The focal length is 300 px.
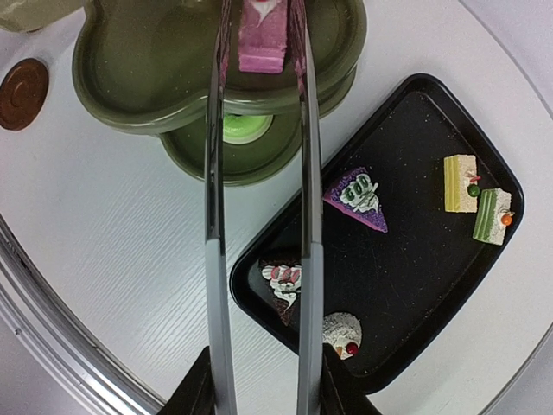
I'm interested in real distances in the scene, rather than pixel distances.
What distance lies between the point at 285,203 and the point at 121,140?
0.20 m

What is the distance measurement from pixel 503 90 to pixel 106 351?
65.8 centimetres

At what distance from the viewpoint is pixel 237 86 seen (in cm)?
17.0

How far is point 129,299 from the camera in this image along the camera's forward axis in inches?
12.49

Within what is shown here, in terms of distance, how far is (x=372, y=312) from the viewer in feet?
1.05

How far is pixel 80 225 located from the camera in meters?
0.31

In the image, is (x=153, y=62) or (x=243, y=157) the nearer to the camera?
(x=153, y=62)

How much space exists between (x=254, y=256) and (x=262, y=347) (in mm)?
113

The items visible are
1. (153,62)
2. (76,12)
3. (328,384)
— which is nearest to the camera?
(328,384)

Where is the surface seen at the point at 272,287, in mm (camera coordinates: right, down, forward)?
(2, 78, 284)

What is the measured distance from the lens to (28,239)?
31.4 cm

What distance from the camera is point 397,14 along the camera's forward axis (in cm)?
31.0

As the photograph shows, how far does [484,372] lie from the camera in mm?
324

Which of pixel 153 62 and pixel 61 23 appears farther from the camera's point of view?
pixel 61 23

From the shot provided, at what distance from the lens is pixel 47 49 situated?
0.31m

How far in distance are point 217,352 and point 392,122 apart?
316mm

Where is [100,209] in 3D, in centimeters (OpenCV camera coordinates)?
(-20.1, 0.2, 31.4)

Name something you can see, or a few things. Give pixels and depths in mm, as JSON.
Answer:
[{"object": "green slice", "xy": [492, 213], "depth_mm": 286}, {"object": "yellow slice", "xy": [460, 181], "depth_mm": 283}, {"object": "stand", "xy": [130, 78], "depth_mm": 179}, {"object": "pink cake", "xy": [262, 35], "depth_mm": 146}, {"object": "tray", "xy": [415, 259], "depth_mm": 318}, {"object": "chocolate wedge", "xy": [281, 285], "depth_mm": 281}]
